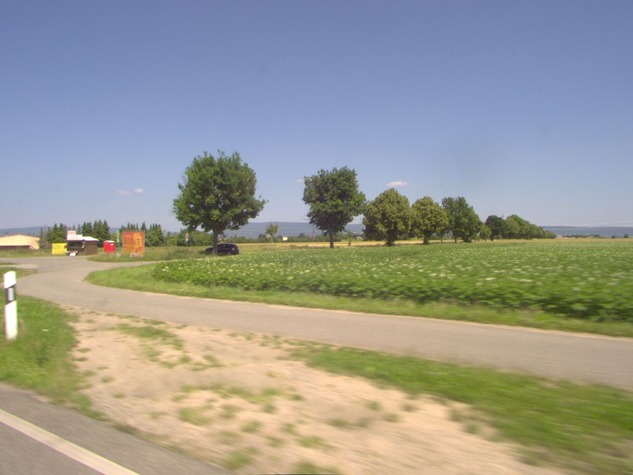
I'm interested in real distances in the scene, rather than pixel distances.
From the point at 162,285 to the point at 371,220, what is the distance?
64961mm

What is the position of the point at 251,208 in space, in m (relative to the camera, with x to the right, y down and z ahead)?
(-7.37, -3.11, 43.24)

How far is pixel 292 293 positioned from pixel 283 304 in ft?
3.47

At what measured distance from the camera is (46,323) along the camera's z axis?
697cm

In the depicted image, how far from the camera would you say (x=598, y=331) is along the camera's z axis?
703cm

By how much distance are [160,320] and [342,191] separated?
5114 cm

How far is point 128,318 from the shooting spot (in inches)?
323

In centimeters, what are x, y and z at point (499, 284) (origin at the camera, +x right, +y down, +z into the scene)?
(464, 114, 1010)

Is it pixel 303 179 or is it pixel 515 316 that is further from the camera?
pixel 303 179

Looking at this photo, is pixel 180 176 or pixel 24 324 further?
pixel 180 176

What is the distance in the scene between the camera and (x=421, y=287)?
1021 centimetres

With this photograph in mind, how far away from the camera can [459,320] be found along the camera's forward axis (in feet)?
26.7

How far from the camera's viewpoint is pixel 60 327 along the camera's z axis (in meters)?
6.55

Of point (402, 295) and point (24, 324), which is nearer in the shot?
point (24, 324)

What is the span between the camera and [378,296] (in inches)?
413

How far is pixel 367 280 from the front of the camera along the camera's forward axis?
11367 millimetres

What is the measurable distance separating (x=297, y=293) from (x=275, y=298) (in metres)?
0.82

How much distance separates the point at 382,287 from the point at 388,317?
94.7 inches

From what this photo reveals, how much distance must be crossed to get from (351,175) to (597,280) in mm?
49209

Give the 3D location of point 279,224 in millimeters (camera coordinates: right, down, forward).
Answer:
(-5428, -1872, 56847)

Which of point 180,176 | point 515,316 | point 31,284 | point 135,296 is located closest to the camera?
point 515,316

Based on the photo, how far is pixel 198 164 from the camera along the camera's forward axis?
139 ft

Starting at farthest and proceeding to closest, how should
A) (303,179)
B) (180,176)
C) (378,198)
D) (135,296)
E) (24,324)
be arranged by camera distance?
1. (378,198)
2. (303,179)
3. (180,176)
4. (135,296)
5. (24,324)
